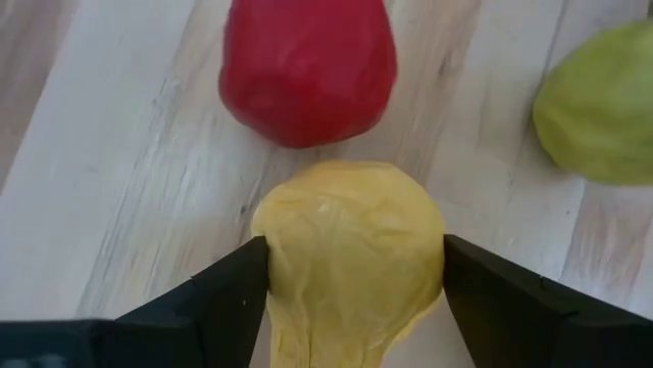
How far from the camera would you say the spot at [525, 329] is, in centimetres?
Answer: The spot at [525, 329] sits about 6.6 centimetres away.
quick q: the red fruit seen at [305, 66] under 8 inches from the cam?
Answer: Yes
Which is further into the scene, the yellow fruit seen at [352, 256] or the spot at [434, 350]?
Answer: I'd go with the spot at [434, 350].
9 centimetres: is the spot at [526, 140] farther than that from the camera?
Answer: Yes
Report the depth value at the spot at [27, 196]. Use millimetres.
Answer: 135 millimetres or so.
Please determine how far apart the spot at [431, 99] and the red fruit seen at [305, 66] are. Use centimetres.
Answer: Roughly 8.4 centimetres in a straight line.
